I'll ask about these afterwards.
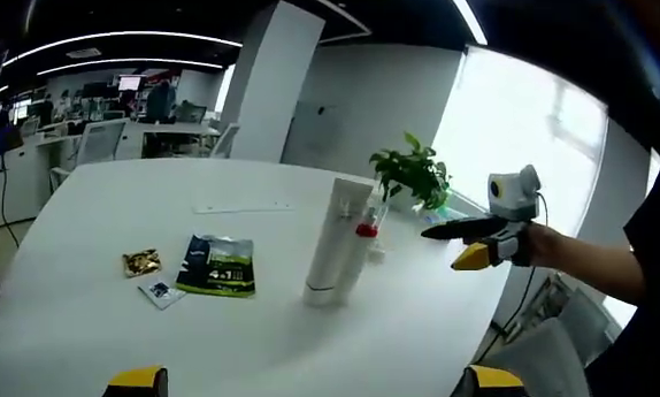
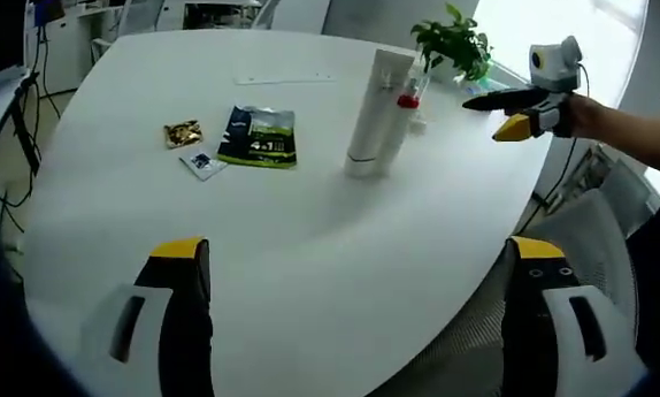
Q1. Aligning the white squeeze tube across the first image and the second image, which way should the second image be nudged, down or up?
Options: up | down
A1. down

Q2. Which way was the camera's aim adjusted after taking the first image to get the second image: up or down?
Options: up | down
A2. down

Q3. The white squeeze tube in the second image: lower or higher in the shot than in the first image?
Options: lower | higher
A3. higher

